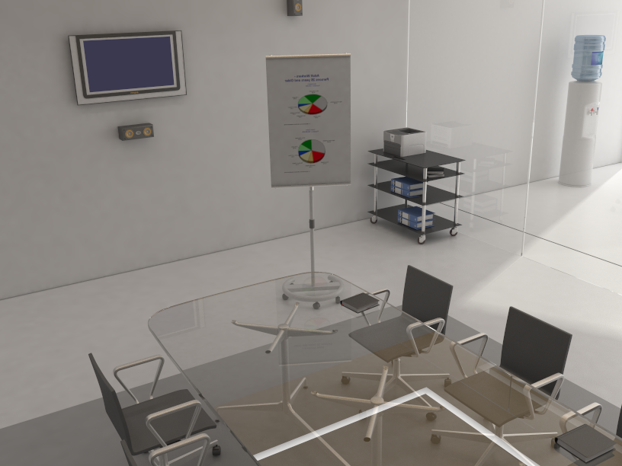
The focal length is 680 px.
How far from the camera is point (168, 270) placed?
664 centimetres

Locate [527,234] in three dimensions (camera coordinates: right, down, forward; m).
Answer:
(2.14, 0.01, 6.67)

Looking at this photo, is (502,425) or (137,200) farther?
(137,200)

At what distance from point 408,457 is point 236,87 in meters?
4.73

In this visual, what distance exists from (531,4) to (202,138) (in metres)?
3.32

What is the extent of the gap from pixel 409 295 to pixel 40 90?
3.62m

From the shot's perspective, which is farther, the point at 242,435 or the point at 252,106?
the point at 252,106

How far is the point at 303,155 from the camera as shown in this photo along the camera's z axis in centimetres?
551

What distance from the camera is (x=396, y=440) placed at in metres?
2.88

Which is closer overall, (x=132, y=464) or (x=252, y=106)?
(x=132, y=464)

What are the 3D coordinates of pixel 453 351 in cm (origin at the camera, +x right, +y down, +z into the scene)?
(75, 63, 358)

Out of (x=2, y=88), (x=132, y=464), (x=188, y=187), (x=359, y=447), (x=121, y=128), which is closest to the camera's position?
(x=132, y=464)

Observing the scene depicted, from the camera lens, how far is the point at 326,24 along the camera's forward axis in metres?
7.04

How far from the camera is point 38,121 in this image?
5.83 metres

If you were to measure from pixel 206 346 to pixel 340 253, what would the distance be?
3406 millimetres

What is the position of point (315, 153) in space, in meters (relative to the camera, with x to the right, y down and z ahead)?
(0.04, -0.65, 5.51)

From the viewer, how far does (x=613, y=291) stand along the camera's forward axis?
5936 mm

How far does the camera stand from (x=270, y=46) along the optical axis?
6.78m

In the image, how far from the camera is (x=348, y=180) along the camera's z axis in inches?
221

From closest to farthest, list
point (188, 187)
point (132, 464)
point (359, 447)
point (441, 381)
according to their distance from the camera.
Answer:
point (132, 464) → point (359, 447) → point (441, 381) → point (188, 187)

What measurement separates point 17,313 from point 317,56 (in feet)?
11.0

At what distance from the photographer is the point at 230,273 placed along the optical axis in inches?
257

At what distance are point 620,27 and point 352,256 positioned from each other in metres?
3.17
